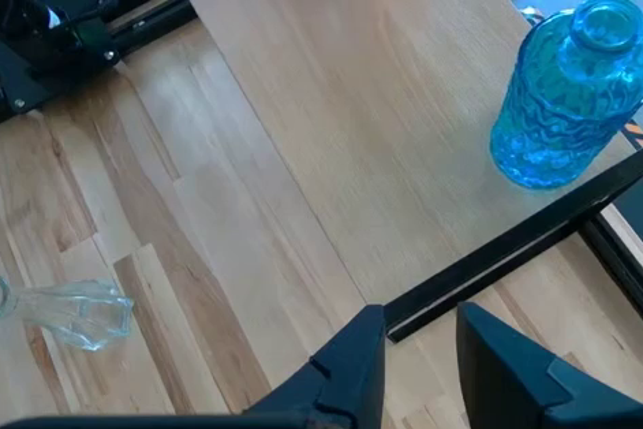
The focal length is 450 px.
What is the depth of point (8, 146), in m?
0.487
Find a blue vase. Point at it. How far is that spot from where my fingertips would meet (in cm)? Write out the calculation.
Where the fingertips would meet: at (421, 323), depth ≈ 10.9 cm
Blue vase: at (583, 75), depth ≈ 19.1 cm
Ahead = object depth - fingertip depth = 19.1 - 10.9 = 8.2 cm
Right of the fingertips ≈ 7.8 cm
Down from the fingertips ≈ -9.3 cm
Distance = √(ahead² + right² + down²) = √(8.2² + 7.8² + (-9.3)²) = 14.6 cm
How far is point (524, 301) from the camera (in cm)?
40.8
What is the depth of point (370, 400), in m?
0.072
